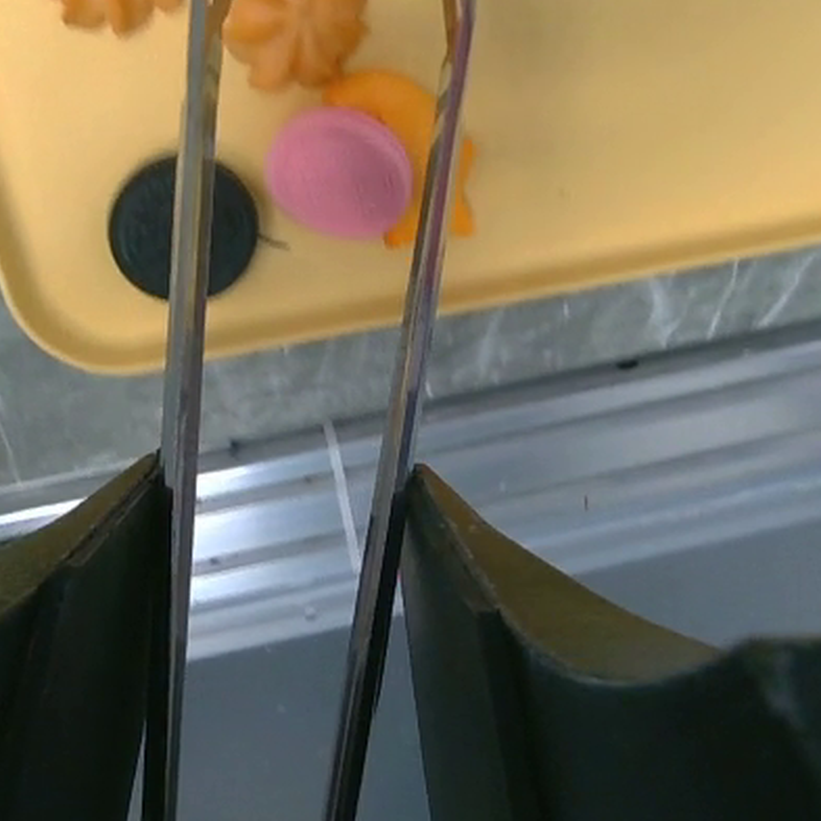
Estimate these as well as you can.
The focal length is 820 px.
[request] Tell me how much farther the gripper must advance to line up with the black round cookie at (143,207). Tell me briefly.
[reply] 11.2 cm in the pointing direction.
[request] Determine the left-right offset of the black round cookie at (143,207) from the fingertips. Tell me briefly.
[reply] From here, 4.8 cm to the left.
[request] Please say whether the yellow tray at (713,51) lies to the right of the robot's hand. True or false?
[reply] true
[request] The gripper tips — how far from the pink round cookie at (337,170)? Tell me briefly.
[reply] About 11.9 cm straight-line.
